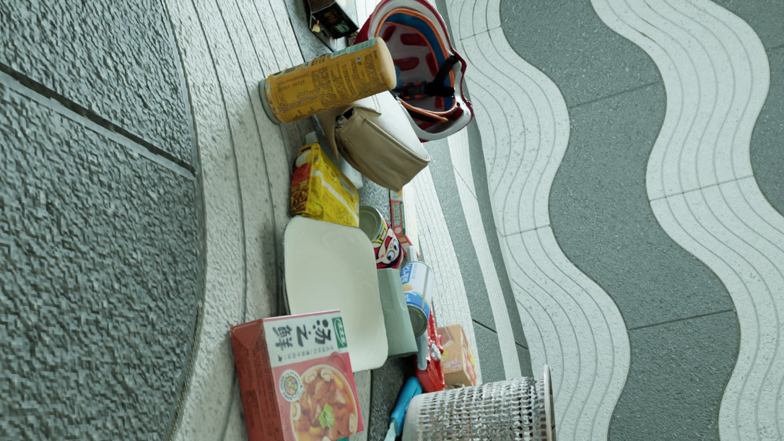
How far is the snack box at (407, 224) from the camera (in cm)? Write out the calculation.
Opposite edges: (409, 185), (416, 254)
Actual size parallel to the image plane ≈ 12.6 cm
Size in pixels = √((416 - 409)² + (254 - 185)²) = 69 px
Focal length ≈ 660 px
Depth = focal length · actual size / size in pixels = 660 · 12.6 / 69 = 120.5 cm
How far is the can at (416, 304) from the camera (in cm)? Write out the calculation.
Opposite edges: (408, 262), (425, 332)
Actual size parallel to the image plane ≈ 9.8 cm
Size in pixels = √((425 - 408)² + (332 - 262)²) = 72 px
Depth = focal length · actual size / size in pixels = 660 · 9.8 / 72 = 89.8 cm
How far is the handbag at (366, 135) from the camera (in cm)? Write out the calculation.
Opposite edges: (352, 102), (400, 190)
Actual size parallel to the image plane ≈ 13.0 cm
Size in pixels = √((400 - 352)² + (190 - 102)²) = 100 px
Depth = focal length · actual size / size in pixels = 660 · 13.0 / 100 = 85.8 cm
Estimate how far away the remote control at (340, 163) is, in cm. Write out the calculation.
Opposite edges: (306, 134), (363, 184)
Actual size parallel to the image plane ≈ 10.3 cm
Size in pixels = √((363 - 306)² + (184 - 134)²) = 76 px
Depth = focal length · actual size / size in pixels = 660 · 10.3 / 76 = 89.4 cm
